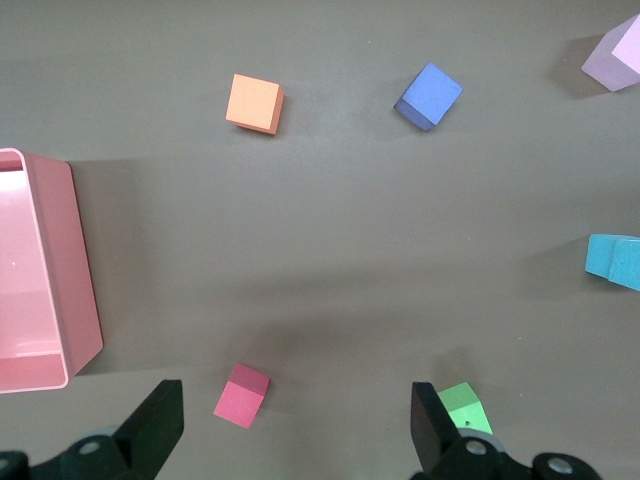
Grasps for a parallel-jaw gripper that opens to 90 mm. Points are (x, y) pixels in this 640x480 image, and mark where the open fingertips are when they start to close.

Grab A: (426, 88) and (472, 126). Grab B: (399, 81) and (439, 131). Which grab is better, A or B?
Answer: B

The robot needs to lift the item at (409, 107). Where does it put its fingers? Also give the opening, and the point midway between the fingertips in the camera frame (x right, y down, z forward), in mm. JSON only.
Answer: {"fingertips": [[403, 80], [448, 116]], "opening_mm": 79, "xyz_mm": [142, -201, 532]}

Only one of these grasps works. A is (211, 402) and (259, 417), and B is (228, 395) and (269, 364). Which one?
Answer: A

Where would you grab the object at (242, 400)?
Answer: [[220, 383], [265, 404]]

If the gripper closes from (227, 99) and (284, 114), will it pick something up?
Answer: Yes

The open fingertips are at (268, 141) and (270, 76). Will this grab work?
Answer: Yes

